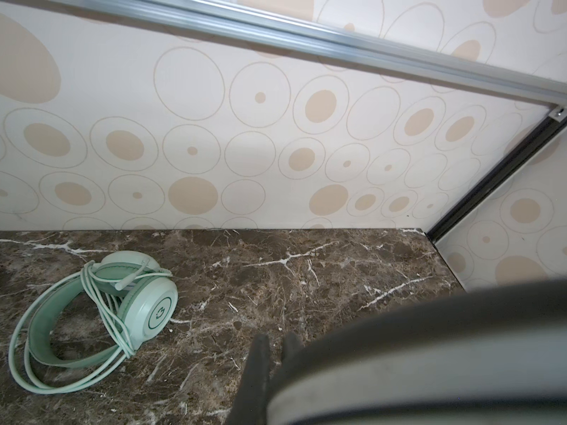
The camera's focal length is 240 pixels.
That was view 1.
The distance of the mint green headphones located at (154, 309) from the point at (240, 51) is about fifteen inches.
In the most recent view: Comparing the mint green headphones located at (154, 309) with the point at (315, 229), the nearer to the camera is the mint green headphones located at (154, 309).
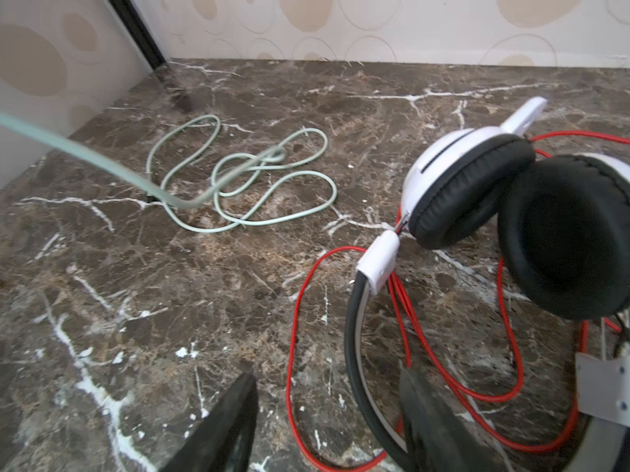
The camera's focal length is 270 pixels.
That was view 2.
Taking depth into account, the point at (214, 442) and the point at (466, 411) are seven inches apart.
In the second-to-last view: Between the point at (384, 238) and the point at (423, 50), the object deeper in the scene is the point at (384, 238).
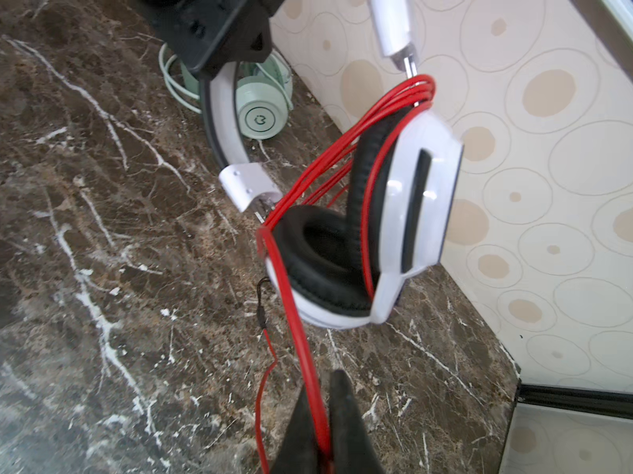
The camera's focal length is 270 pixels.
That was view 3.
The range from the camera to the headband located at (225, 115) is eight inches.
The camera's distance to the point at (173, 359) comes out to fourteen inches.
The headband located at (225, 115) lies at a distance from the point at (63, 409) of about thirteen inches.
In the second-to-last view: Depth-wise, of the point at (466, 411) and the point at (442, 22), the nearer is the point at (466, 411).
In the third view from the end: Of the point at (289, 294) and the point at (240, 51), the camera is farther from the point at (289, 294).
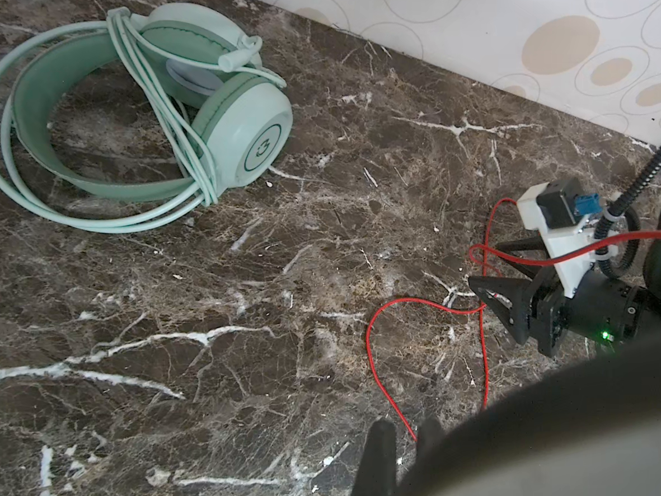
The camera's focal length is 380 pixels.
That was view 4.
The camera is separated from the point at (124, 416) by fourteen inches.
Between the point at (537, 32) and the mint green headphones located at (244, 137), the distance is seventeen inches.
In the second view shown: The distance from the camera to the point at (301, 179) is thirteen inches.
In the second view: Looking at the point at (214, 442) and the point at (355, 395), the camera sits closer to the point at (214, 442).
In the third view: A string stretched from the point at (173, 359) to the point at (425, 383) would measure seventeen inches.
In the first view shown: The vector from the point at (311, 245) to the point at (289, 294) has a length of six inches.
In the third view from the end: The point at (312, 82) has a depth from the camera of eighteen inches.
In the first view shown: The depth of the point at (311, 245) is twenty-five inches.
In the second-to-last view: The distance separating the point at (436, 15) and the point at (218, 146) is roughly sixteen inches.
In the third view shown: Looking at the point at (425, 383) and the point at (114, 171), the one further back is the point at (425, 383).
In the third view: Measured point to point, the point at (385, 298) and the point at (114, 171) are seventeen inches apart.
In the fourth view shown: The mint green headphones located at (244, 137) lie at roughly thirteen inches from the camera.
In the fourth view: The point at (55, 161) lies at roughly fourteen inches from the camera.
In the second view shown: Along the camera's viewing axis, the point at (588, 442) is five inches out.
